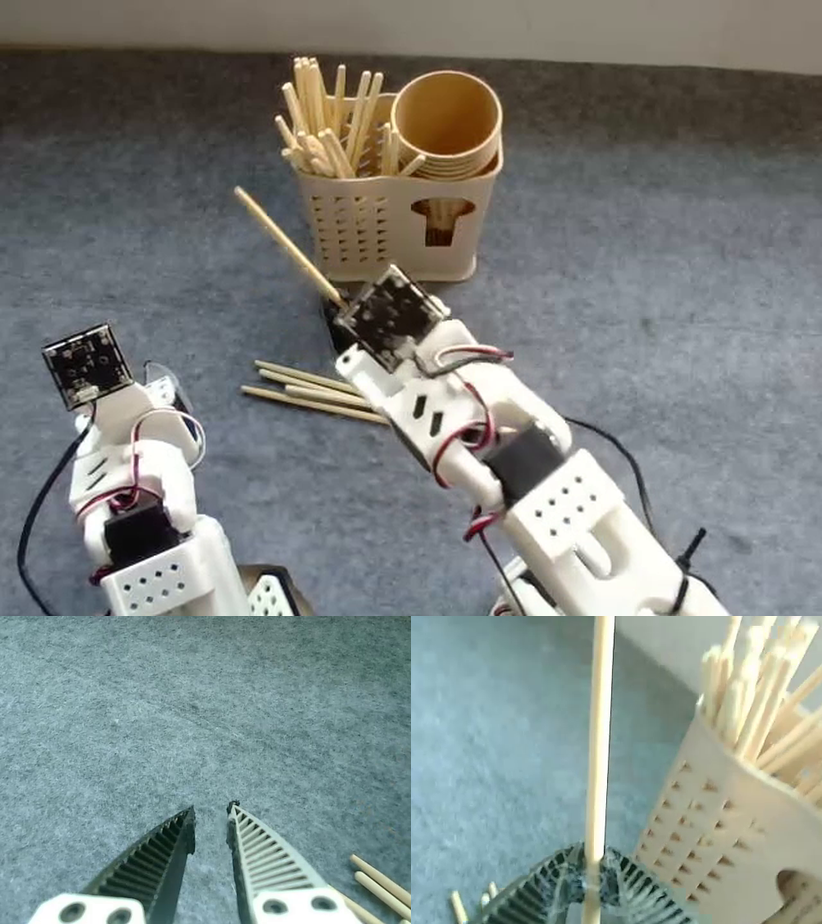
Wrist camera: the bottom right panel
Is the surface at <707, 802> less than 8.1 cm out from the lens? no
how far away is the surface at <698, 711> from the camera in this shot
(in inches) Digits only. 7.2
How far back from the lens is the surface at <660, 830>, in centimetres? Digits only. 23.6
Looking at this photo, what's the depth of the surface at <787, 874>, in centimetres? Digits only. 19.0
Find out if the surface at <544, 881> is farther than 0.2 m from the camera no
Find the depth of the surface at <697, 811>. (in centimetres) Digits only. 20.7
